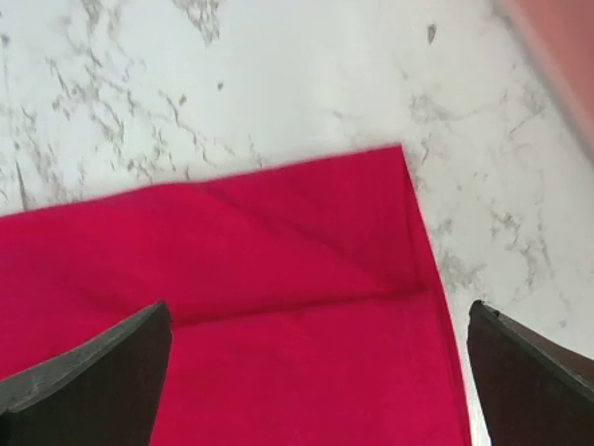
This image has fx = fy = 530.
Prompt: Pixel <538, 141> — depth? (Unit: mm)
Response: 313 mm

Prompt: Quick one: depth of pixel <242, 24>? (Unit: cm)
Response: 36.5 cm

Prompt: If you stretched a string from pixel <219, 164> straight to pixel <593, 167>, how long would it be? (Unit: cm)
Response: 22.9 cm

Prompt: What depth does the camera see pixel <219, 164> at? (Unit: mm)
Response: 344 mm

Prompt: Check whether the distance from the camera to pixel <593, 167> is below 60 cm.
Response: yes

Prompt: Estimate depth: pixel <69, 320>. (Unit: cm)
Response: 32.9 cm

